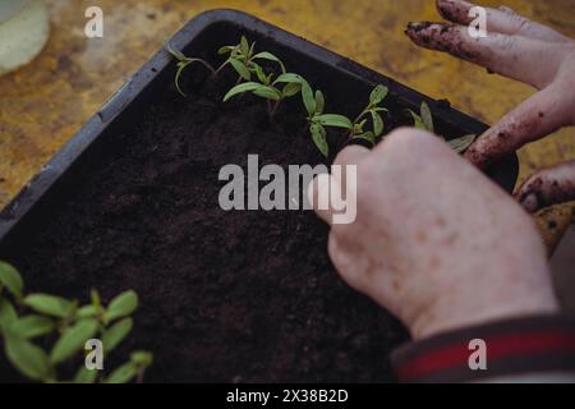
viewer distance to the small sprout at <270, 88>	429 millimeters
